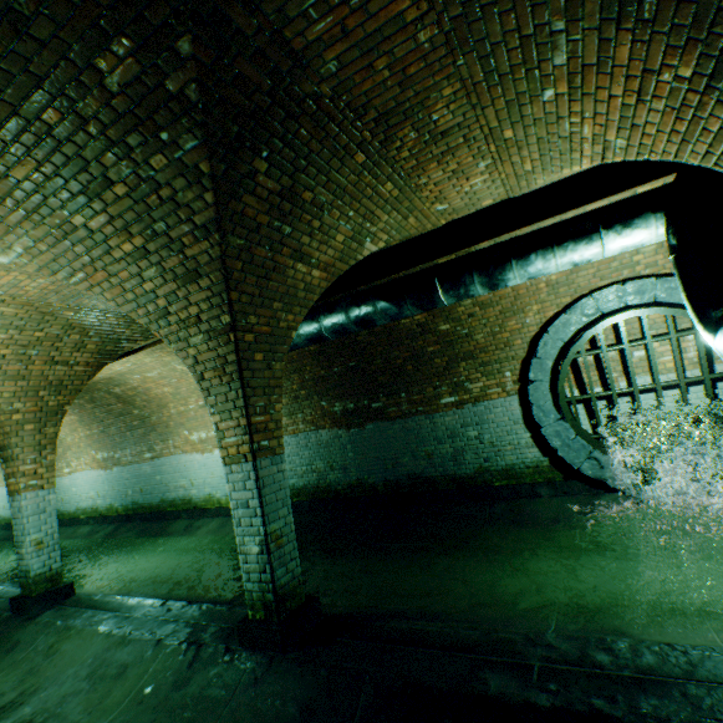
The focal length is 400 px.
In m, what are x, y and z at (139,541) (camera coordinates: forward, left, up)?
(11.17, 6.28, -5.14)

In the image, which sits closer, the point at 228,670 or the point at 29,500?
the point at 228,670

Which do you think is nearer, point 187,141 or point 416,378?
point 187,141

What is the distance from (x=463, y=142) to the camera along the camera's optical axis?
3.79 metres

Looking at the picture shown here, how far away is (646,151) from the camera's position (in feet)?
11.0

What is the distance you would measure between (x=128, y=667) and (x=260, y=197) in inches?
198

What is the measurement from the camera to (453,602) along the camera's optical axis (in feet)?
15.3

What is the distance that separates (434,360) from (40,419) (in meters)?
7.05

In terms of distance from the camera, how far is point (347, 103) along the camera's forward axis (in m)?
3.08

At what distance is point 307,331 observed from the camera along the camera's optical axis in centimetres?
665

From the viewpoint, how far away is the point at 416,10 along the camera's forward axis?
246 cm

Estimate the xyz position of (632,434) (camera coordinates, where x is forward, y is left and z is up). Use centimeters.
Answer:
(662, -457, -124)

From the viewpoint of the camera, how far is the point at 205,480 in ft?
37.7

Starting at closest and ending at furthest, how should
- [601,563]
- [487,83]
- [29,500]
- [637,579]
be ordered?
1. [487,83]
2. [637,579]
3. [601,563]
4. [29,500]

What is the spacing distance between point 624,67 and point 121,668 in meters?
6.96

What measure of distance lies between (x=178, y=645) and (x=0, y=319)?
190 inches

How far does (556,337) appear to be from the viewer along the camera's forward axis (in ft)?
22.5

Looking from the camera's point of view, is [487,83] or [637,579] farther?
[637,579]

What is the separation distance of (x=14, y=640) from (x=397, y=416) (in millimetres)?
7014

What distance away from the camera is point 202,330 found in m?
4.00

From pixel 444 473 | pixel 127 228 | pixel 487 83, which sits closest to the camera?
pixel 487 83

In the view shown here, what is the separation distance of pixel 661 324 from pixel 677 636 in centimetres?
480

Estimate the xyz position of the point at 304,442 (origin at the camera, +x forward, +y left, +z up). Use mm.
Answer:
(9826, 1416, -2021)
